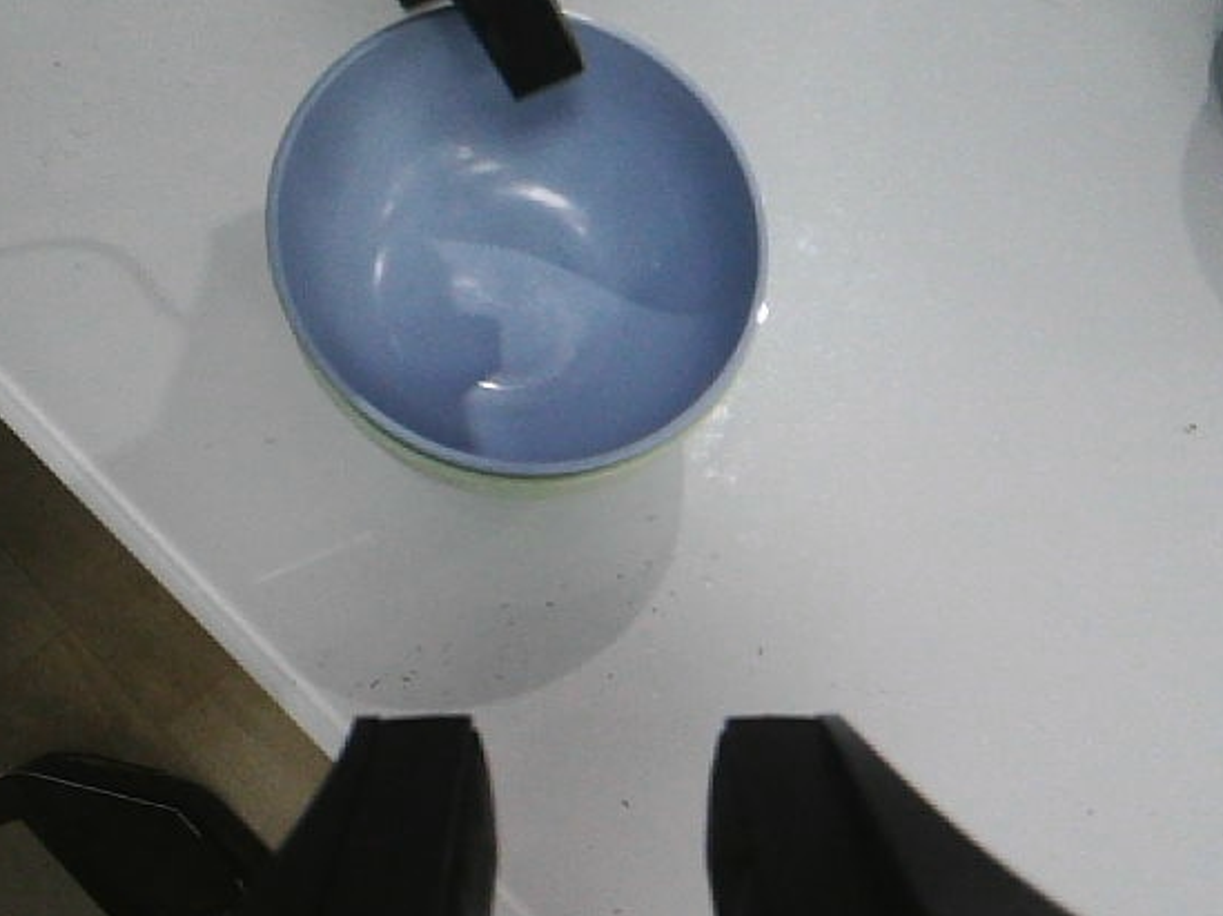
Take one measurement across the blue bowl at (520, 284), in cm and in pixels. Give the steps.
Actual size ≈ 13.4 cm
Edge pixels: (268, 227), (759, 262)
Apparent size = √((759 − 268)² + (262 − 227)²) = 492 px
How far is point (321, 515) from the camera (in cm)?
34.2
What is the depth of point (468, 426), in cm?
33.1
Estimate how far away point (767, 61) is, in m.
0.417
